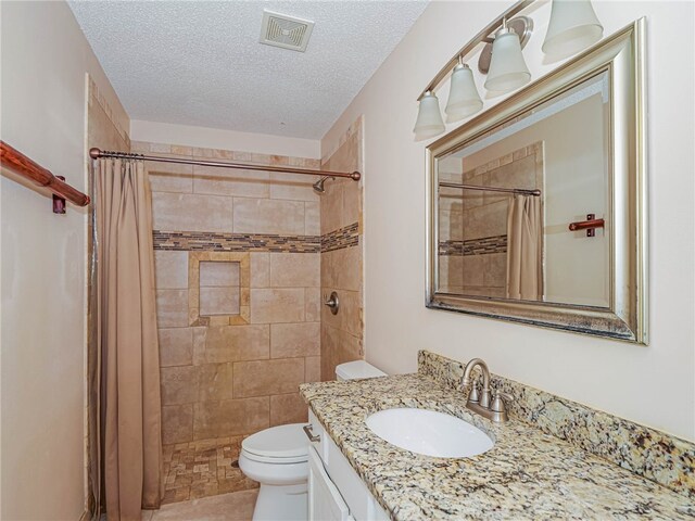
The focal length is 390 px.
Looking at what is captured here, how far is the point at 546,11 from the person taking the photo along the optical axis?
106cm

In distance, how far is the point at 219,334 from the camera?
9.86ft

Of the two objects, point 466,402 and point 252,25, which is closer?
point 466,402

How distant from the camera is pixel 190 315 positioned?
2936 mm

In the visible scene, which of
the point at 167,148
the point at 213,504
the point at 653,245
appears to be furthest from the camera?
the point at 167,148

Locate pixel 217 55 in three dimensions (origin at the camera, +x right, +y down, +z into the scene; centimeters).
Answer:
(-67, -106, 200)

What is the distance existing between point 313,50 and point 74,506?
2399mm

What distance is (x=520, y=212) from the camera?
3.89 feet

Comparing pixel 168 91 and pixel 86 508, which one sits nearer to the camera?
pixel 86 508

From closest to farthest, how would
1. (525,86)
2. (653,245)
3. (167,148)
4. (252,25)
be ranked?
(653,245) → (525,86) → (252,25) → (167,148)

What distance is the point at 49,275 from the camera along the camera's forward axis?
4.84 feet

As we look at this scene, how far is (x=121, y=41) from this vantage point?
1884 millimetres

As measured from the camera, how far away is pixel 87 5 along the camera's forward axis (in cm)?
163

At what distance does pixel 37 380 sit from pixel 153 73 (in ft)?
5.53

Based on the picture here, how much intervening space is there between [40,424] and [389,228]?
63.8 inches

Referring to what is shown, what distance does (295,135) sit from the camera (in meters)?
3.17

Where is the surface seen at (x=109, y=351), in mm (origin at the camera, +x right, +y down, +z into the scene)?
(-1229, 467, 1997)

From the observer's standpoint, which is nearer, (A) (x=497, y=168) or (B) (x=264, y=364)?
(A) (x=497, y=168)

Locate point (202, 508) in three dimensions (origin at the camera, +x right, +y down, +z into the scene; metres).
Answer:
(-0.80, 1.38, 2.15)

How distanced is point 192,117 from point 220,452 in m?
2.43

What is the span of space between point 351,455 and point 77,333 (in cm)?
151

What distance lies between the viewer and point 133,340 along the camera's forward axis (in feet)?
6.72

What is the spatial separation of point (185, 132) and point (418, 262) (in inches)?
87.7
